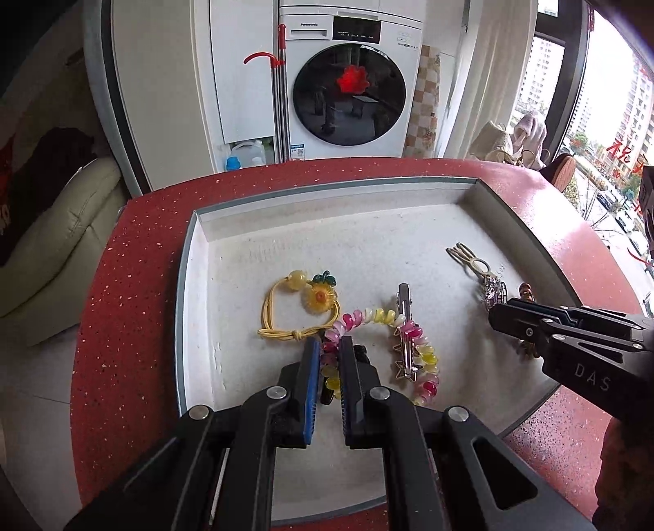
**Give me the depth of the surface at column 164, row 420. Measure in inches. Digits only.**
4.6

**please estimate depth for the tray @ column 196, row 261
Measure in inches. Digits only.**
6.5

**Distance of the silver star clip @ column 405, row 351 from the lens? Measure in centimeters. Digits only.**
14.0

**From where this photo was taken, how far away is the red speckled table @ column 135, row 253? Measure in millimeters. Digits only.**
198

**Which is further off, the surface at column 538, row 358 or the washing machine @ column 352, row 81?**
washing machine @ column 352, row 81

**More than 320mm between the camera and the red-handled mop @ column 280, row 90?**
Yes.

